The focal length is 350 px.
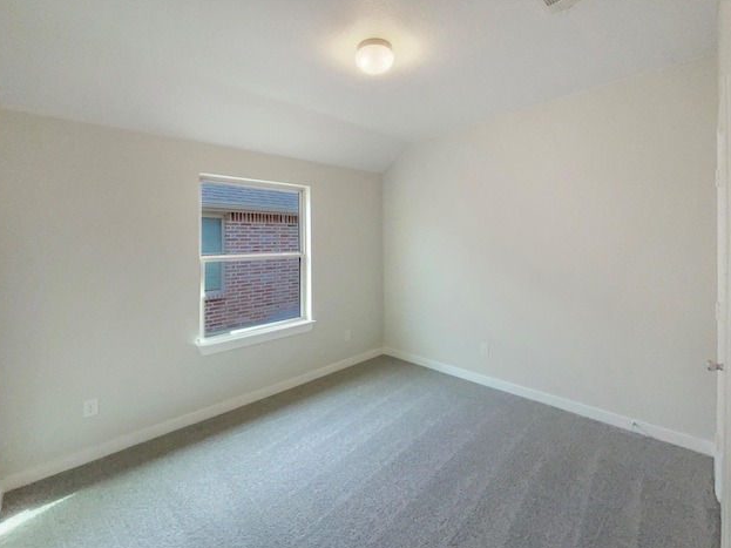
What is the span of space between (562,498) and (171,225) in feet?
10.3

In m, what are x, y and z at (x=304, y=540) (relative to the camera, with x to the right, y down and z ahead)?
(-0.30, 1.29, 1.67)

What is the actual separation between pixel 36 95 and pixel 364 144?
2.50m

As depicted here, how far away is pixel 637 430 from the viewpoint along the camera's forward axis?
101 inches

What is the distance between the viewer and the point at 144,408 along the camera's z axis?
254 centimetres

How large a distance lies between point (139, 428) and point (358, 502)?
172 centimetres

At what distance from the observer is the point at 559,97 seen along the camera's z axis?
111 inches

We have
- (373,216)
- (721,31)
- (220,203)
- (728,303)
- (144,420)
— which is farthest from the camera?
(373,216)

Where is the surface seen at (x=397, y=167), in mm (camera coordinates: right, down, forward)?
(369, -1262, 4090)

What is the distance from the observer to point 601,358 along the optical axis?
9.02 ft

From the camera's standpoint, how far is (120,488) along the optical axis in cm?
203

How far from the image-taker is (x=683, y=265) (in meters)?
2.37

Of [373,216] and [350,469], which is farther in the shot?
[373,216]

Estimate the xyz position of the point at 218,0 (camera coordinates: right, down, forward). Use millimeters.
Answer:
(-689, -1282, 1618)

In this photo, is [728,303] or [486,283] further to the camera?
[486,283]

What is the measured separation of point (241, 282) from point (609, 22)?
316 cm

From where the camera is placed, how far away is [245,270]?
3.25 metres

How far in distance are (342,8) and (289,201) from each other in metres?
2.05

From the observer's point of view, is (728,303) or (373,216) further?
(373,216)

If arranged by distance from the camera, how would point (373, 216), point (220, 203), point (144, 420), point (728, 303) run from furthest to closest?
point (373, 216) > point (220, 203) > point (144, 420) > point (728, 303)

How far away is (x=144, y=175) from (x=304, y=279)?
1691 mm

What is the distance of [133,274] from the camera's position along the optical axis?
247 centimetres

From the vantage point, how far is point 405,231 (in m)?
4.07
